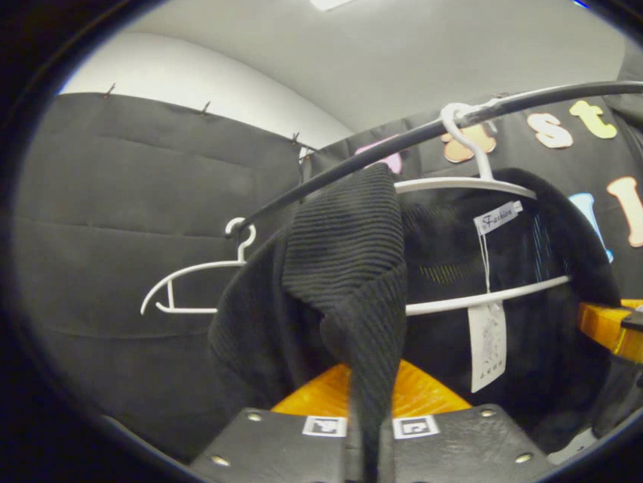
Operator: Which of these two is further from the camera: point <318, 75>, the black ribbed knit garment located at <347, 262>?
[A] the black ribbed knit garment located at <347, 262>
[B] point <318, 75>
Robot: B
